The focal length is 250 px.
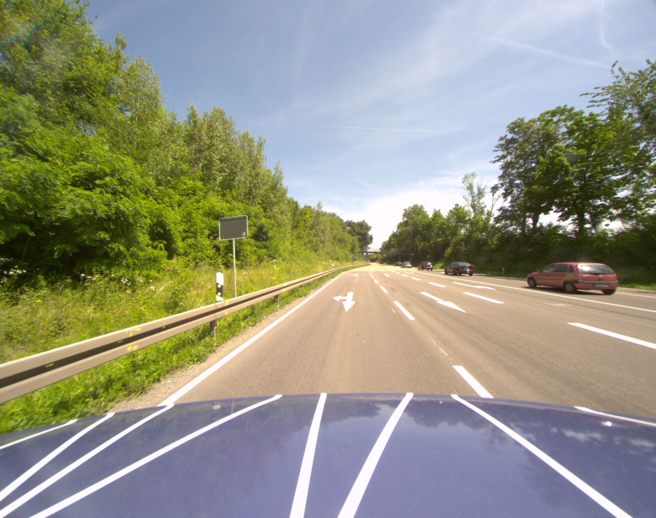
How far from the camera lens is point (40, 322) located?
15.2ft

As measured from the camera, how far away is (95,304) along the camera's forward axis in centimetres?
578

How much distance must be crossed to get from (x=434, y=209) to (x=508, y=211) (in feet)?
121

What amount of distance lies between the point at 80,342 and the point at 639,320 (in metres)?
13.0

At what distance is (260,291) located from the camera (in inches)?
505

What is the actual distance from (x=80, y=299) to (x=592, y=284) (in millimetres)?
17223

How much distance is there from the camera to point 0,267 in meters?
5.50

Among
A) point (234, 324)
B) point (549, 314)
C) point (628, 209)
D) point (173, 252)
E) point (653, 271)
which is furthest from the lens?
point (628, 209)

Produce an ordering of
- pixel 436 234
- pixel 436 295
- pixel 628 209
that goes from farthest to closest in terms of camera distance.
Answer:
pixel 436 234
pixel 628 209
pixel 436 295

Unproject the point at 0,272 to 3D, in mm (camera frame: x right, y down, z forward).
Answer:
(-7663, 331, 5808)

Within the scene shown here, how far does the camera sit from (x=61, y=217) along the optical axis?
17.4 ft

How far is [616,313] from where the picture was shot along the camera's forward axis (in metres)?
7.76

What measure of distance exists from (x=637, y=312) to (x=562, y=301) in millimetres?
2158

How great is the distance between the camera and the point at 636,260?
19.2 m

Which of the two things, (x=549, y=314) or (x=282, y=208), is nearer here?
(x=549, y=314)

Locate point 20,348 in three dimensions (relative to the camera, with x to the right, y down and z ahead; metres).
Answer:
(-5.12, 1.49, 4.10)

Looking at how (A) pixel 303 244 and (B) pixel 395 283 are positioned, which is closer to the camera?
(B) pixel 395 283

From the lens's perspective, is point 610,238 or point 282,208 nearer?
point 610,238

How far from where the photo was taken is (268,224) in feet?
70.9

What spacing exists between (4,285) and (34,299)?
145 cm

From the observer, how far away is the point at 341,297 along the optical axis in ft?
39.1

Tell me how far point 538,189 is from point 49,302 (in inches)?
1488

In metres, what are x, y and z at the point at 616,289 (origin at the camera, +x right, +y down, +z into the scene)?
(10.87, 1.15, 9.76)
